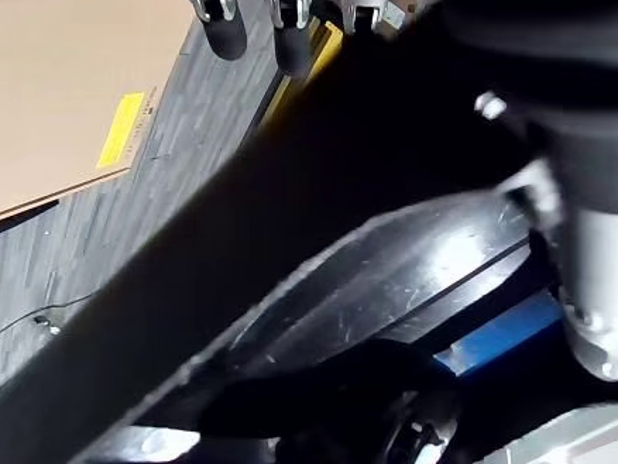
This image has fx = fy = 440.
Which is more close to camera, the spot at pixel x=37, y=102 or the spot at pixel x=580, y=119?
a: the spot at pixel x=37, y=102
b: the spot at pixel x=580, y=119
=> b
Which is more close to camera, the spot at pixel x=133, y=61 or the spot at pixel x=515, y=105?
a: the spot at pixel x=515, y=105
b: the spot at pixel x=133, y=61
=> a
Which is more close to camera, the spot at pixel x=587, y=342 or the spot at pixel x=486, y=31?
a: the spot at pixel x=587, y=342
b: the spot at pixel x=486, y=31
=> b
